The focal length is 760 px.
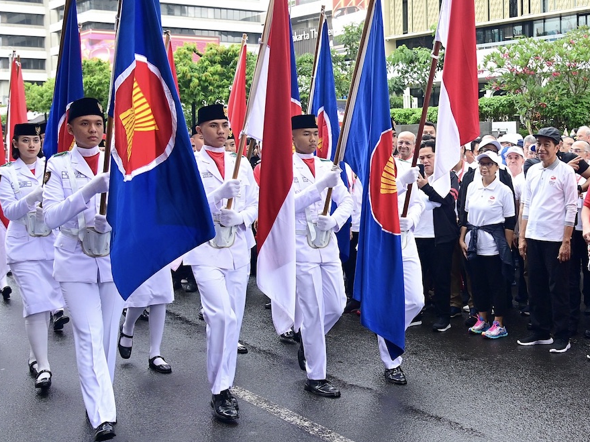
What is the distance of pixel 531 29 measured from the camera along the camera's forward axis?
161ft

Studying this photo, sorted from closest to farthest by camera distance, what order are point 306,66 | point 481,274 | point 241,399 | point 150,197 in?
point 150,197, point 241,399, point 481,274, point 306,66

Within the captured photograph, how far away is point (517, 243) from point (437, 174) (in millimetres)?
2967

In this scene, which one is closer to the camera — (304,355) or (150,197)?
(150,197)

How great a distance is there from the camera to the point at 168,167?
16.1 ft

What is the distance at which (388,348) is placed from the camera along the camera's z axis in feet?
20.1

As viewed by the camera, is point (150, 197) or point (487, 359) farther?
point (487, 359)

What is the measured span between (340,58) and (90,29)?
138ft

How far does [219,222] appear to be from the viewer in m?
5.74

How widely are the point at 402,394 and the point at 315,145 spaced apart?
2.17m

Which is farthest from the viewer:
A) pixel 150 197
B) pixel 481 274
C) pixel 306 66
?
pixel 306 66

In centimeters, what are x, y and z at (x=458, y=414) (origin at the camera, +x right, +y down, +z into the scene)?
(115, 136, 532)

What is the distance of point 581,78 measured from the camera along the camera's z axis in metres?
27.1

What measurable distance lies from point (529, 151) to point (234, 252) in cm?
682

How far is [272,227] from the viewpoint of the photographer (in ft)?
18.5

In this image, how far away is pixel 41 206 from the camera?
658cm

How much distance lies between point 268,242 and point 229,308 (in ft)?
1.87

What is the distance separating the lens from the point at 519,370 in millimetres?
6392

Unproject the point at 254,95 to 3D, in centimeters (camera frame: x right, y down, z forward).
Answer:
(-32, -98, 591)

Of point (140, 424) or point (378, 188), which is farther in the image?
point (378, 188)

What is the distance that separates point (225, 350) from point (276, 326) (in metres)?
0.83

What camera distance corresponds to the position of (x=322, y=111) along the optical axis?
913 centimetres

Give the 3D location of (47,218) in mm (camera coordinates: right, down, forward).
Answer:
(-1653, -18, 5073)
